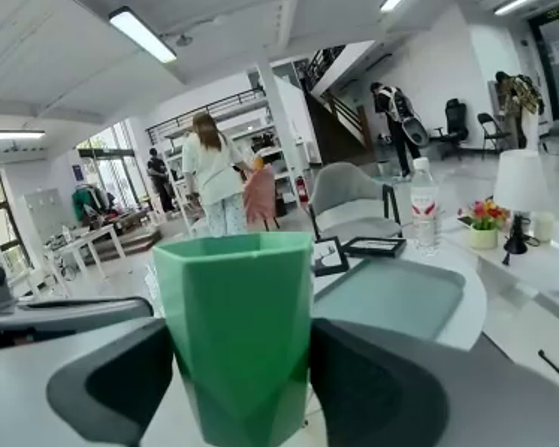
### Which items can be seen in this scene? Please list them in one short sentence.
The scene includes a green faceted container, a gripper, a table, a tray, a plastic bottle, picture frames, a lamp, a flower pot, chairs and several people.

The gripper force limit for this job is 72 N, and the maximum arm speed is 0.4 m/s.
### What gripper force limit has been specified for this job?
72 N

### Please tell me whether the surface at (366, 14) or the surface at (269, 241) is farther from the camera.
The surface at (366, 14).

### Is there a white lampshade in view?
Yes, a white lampshade is visible on the right side of the image.

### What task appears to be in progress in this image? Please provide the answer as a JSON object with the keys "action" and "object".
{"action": "holding or moving with a gripper", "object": "green faceted container"}

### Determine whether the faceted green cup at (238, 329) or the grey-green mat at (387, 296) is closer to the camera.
The faceted green cup.

